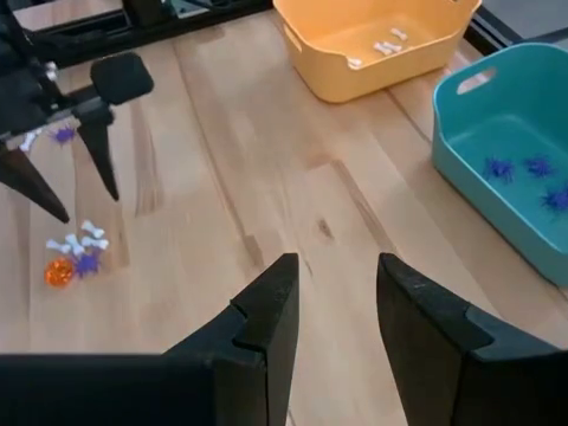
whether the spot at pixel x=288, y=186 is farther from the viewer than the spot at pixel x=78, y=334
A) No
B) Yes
B
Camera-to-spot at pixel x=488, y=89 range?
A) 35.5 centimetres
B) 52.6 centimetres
A
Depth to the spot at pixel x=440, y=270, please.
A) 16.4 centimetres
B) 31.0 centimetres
B
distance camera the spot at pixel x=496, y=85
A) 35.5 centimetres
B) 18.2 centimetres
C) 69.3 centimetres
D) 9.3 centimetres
A
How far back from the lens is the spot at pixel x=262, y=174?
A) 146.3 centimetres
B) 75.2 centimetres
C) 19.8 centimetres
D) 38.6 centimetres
D
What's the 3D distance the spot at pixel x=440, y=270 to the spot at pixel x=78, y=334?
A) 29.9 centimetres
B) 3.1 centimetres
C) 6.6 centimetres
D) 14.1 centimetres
A
